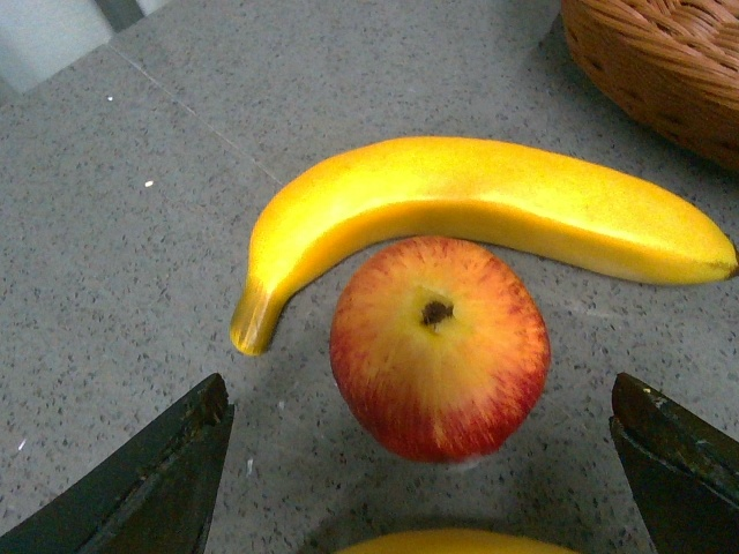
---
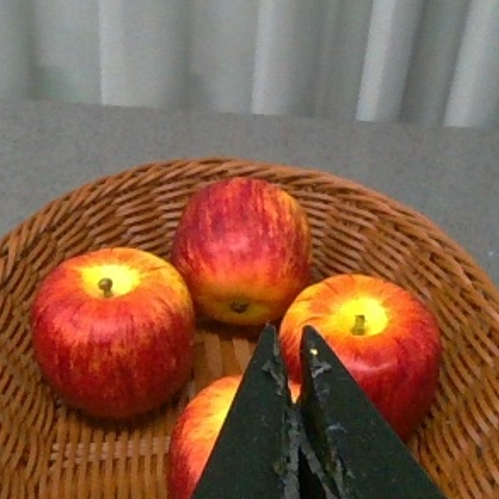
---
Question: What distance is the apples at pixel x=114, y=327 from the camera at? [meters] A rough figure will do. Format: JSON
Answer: {"result_m": 0.27}

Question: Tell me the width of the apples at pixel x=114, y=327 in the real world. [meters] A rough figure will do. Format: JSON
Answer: {"result_m": 0.07}

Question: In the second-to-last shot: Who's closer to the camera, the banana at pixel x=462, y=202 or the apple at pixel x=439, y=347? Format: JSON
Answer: {"result": "apple"}

